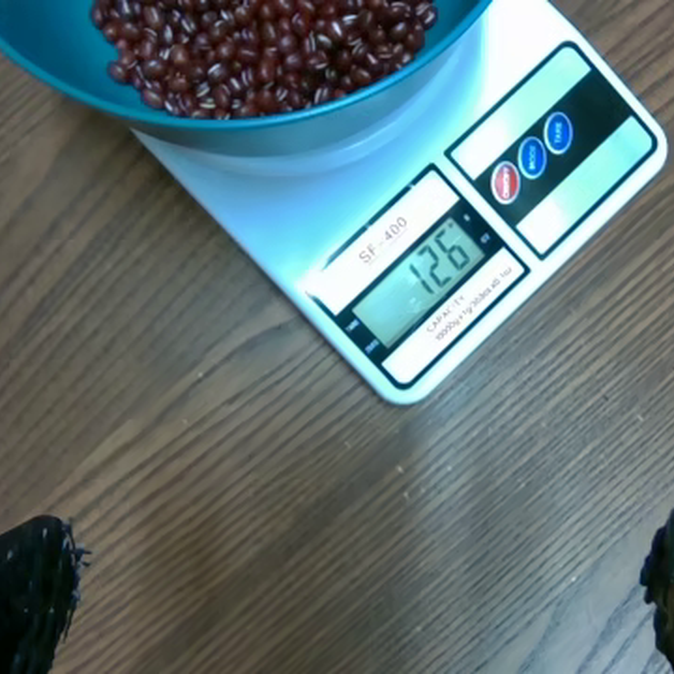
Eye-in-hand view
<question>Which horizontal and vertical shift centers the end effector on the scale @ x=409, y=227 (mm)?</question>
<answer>14 mm right; 10 mm up</answer>
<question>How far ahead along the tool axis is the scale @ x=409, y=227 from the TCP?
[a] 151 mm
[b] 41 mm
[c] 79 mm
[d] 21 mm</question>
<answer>[a] 151 mm</answer>
